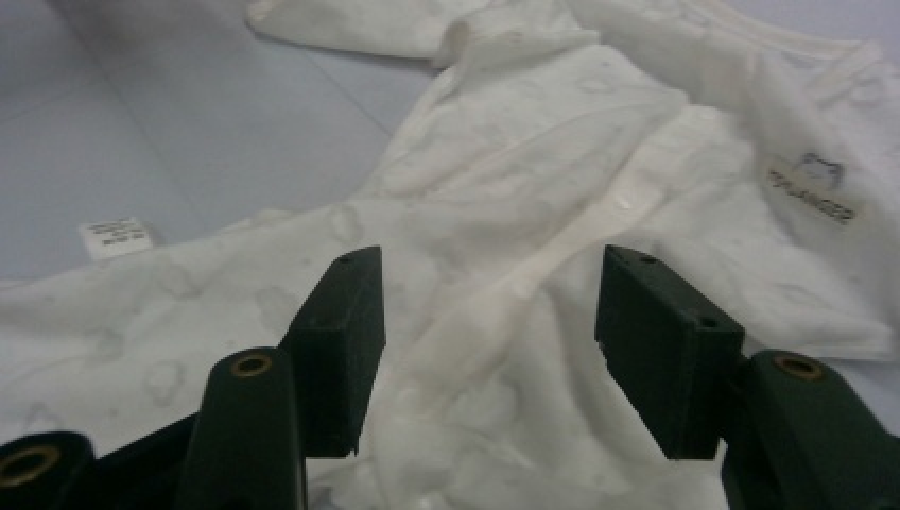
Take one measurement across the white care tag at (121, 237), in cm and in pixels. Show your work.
Physical size ≈ 3.0 cm
Opposite edges: (83, 243), (152, 234)
Size in the image = √((152 - 83)² + (243 - 234)²) = 70 px
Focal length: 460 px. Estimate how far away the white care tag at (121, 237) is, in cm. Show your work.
Distance from the camera = focal length × physical size / size in the image = 460 × 3.0 / 70 = 19.7 cm
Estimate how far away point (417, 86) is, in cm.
23.9
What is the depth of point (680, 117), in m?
0.213
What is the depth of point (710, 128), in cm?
20.7
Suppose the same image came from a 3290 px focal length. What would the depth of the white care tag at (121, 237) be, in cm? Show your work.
Distance from the camera = focal length × physical size / size in the image = 3290 × 3.0 / 70 = 141.0 cm
